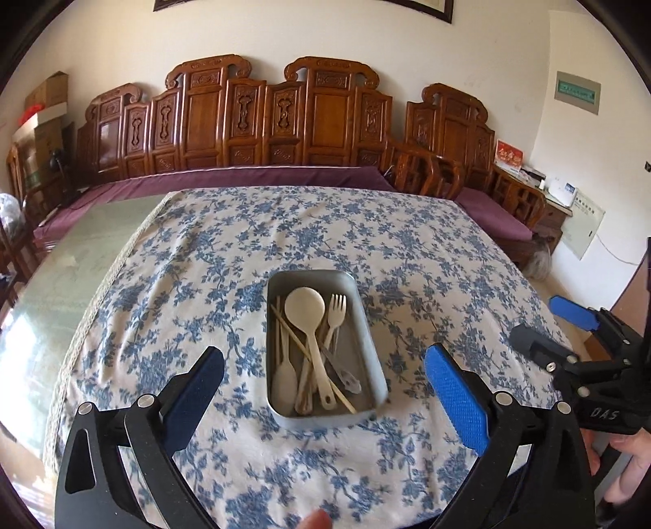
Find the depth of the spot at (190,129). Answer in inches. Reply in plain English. About 42.3 inches from the camera.
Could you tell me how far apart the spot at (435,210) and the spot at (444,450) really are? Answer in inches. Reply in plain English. It's about 27.1 inches.
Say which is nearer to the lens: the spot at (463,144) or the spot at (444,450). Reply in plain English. the spot at (444,450)
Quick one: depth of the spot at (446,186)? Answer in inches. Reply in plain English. That's 38.5 inches.
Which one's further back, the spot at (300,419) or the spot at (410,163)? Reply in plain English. The spot at (410,163), I'd say.
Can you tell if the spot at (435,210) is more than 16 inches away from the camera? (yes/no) Yes.
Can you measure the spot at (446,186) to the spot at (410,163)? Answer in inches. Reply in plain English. About 7.6 inches, straight-line.
